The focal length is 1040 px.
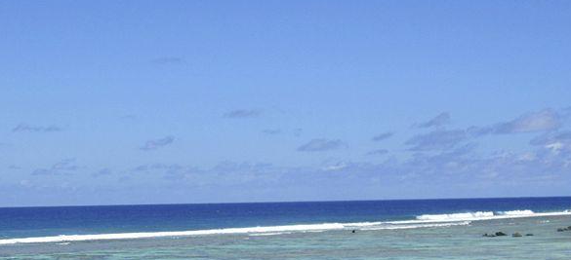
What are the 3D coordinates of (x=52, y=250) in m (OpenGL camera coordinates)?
(-15.37, -7.98, -68.85)

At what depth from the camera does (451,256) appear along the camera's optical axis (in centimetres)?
5427

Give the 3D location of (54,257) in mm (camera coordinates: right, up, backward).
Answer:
(-13388, -7403, -60476)

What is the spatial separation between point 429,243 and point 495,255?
42.6 feet

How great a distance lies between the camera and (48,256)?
2432 inches

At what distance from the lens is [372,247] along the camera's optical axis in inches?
2534

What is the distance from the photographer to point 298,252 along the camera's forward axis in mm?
60754

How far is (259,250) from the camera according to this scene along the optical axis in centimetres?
6398

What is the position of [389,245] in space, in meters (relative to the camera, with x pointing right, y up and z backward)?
(6.73, -7.48, -66.65)

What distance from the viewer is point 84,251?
219 feet

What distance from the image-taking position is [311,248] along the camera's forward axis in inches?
2563

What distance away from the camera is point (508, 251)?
59.0 meters

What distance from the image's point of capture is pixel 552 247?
209ft
